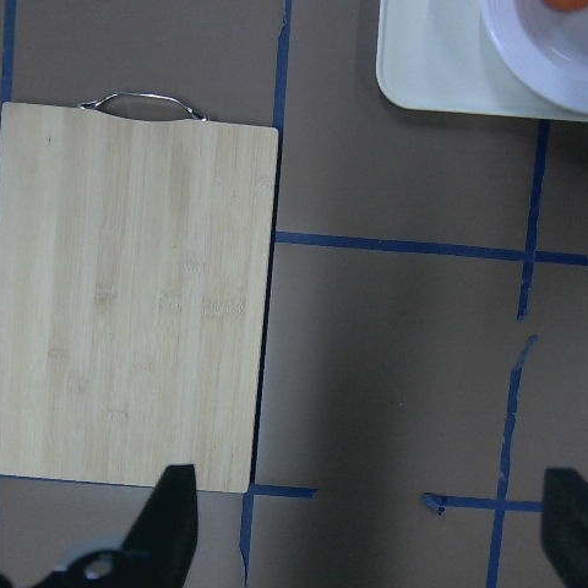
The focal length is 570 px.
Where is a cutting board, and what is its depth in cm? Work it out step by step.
Pixel: (132, 223)
Opposite edges: (111, 481), (140, 121)
Span in the image = √((140 − 111)² + (481 − 121)²) = 361 px
Real span ≈ 32.7 cm
Distance from the camera = focal length × real span ÷ span in the image = 570 × 32.7 ÷ 361 = 51.6 cm
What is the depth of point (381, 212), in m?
0.518
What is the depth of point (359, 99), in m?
0.510
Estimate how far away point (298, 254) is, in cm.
51.9
